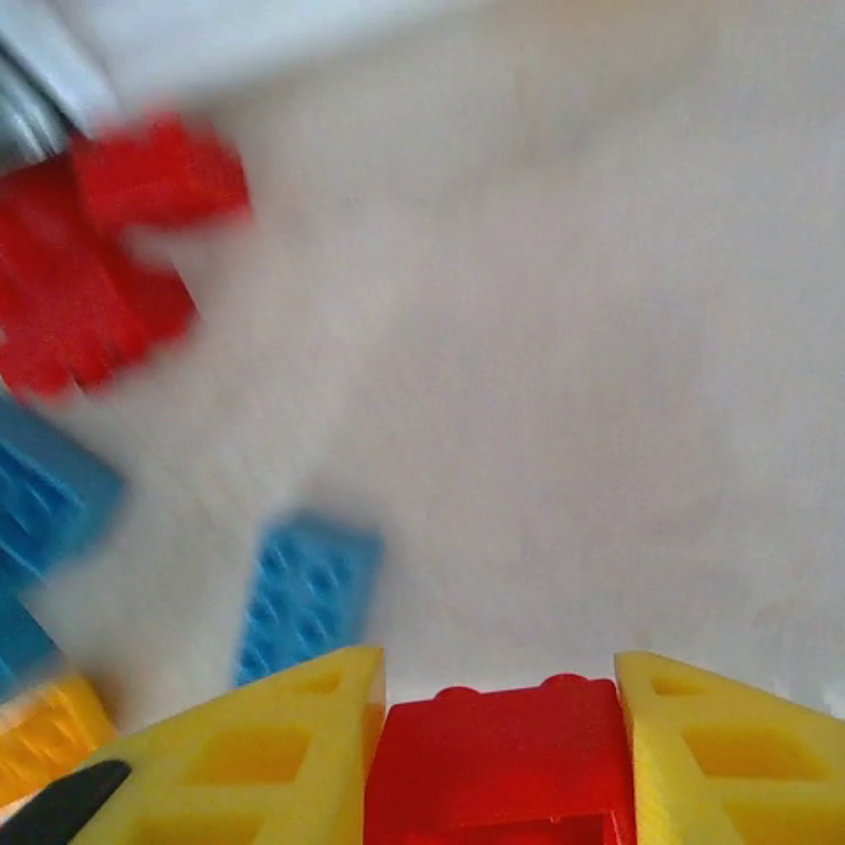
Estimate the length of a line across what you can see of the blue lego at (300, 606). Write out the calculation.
Actual size: about 3.3 cm
Endpoints: (254, 595), (363, 622)
Size in pixels = sqrt((363 - 254)^2 + (622 - 595)^2) = 112 px
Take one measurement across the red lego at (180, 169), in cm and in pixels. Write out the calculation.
Actual size: about 4.2 cm
Endpoints: (81, 195), (236, 156)
Size in pixels = sqrt((236 - 81)^2 + (195 - 156)^2) = 160 px
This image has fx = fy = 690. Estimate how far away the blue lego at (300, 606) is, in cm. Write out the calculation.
Distance from the camera = focal length * actual size / size in pixels = 690 * 3.3 / 112 = 20.3 cm
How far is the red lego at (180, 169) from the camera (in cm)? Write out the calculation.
Distance from the camera = focal length * actual size / size in pixels = 690 * 4.2 / 160 = 18.1 cm
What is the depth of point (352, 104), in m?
0.195
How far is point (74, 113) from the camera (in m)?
0.179
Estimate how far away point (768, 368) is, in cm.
18.1
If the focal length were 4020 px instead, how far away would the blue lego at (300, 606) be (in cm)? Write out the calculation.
Distance from the camera = focal length * actual size / size in pixels = 4020 * 3.3 / 112 = 118.4 cm
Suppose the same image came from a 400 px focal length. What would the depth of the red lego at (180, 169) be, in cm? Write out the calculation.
Distance from the camera = focal length * actual size / size in pixels = 400 * 4.2 / 160 = 10.5 cm
